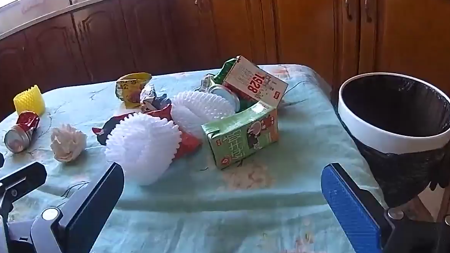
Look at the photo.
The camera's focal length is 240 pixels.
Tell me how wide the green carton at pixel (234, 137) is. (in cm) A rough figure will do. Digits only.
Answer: 5
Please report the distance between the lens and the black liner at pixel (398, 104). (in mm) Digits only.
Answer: 345
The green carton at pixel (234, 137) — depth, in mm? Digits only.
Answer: 256
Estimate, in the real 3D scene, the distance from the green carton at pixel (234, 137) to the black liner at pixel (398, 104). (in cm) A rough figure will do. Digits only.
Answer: 33
